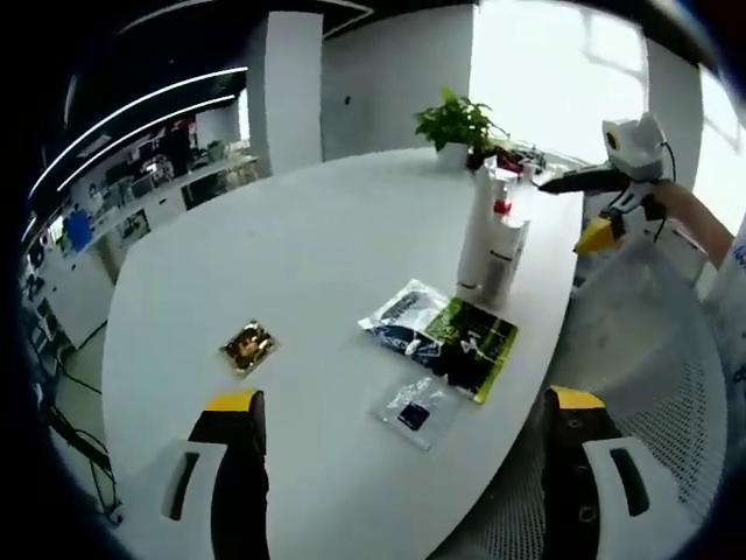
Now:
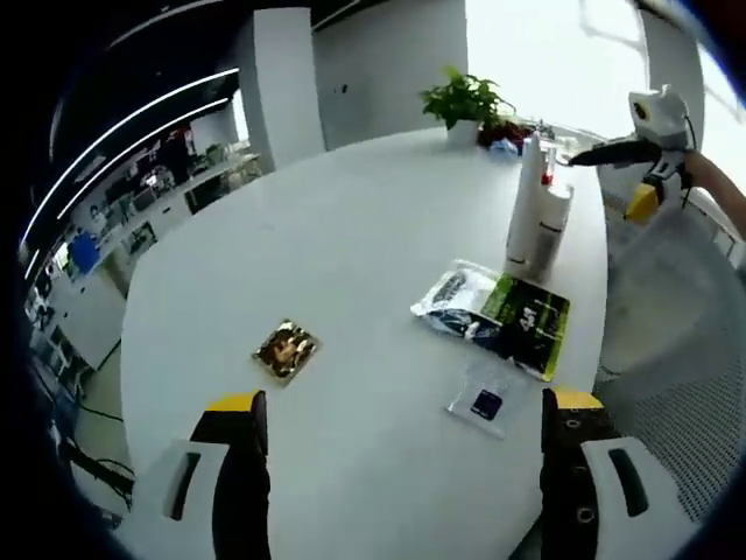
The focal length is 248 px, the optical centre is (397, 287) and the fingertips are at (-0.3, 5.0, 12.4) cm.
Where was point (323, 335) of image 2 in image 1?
[281, 337]
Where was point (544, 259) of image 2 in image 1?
[495, 286]
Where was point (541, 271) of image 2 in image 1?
[492, 296]
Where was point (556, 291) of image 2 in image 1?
[506, 316]
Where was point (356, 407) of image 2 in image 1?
[299, 403]
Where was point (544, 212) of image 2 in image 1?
[494, 241]
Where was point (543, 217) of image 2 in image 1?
[493, 245]
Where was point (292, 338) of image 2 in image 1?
[255, 337]
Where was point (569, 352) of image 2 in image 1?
[508, 376]
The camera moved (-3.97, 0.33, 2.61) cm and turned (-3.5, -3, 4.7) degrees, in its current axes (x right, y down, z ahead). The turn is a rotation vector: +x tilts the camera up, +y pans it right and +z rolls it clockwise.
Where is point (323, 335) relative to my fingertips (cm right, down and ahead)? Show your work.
Match in image 1: (281, 337)
Lens distortion: too large to triangulate
Depth ≈ 25.0 cm
Right of the camera ≈ -7.9 cm
Down from the camera ≈ 5.0 cm
From the fingertips = (right, down, depth) - fingertips = (-7.9, 5.0, 25.0) - (-0.3, 5.0, 12.4) = (-7.6, 0.0, 12.6) cm
Between the fingers? no
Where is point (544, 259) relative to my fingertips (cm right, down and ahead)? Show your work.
Match in image 1: (495, 286)
Lens distortion: too large to triangulate
Depth ≈ 25.1 cm
Right of the camera ≈ 17.1 cm
Down from the camera ≈ -3.3 cm
From the fingertips = (right, down, depth) - fingertips = (17.1, -3.3, 25.1) - (-0.3, 5.0, 12.4) = (17.4, -8.3, 12.7) cm
Between the fingers? no
